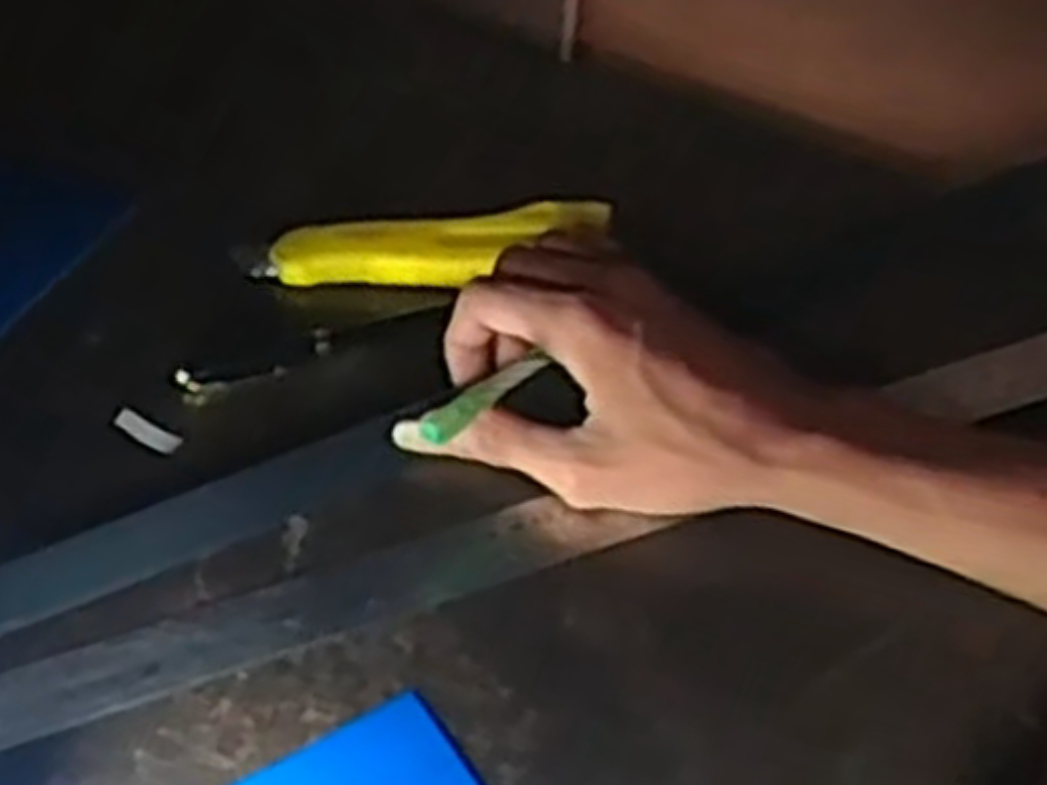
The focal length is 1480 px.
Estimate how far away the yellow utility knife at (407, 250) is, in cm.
61.7
